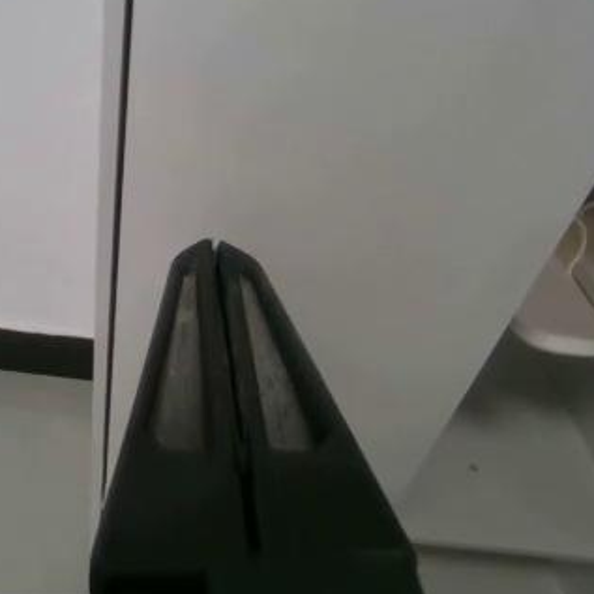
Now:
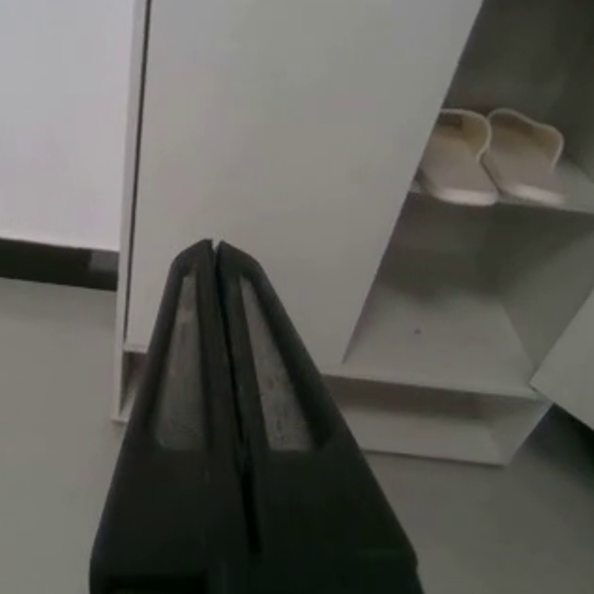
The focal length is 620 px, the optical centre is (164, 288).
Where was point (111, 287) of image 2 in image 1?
[89, 375]
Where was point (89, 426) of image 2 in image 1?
[59, 579]
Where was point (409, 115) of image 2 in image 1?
[504, 257]
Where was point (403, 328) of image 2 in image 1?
[456, 463]
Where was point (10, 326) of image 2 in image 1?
out of view
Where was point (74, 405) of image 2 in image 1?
[42, 549]
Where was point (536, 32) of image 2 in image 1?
out of view
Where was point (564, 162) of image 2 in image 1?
out of view
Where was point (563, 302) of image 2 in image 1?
out of view
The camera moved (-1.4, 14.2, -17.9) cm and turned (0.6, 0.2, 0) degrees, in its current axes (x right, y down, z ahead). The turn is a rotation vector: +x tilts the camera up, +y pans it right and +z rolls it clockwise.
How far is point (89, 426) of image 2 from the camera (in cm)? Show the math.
Same point in image 1: (59, 579)
Lens distortion: small
Corrected for the turn = (59, 579) rotated by (-0.6, -0.2, 0) degrees = (56, 587)
Shift in y = 587 - 426 = 161 px
Pixels from centre = 587 - 288 = 299 px
Depth = (focal length * move down - pixels from centre * move ahead) / shift = (620 * 14.2 - 299 * (-17.9)) / 161 = (8804 - (-5352.1)) / 161 = 14156.1 / 161 = 87.9 cm
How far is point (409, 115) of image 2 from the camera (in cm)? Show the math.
Same point in image 1: (504, 257)
Lens distortion: small
Corrected for the turn = (504, 257) rotated by (-0.6, -0.2, 0) degrees = (501, 264)
Shift in y = 264 - 115 = 149 px
Pixels from centre = 264 - 288 = -24 px
Depth = (focal length * move down - pixels from centre * move ahead) / shift = (620 * 14.2 - (-24) * (-17.9)) / 149 = (8804 - 429.6) / 149 = 8374.4 / 149 = 56.2 cm
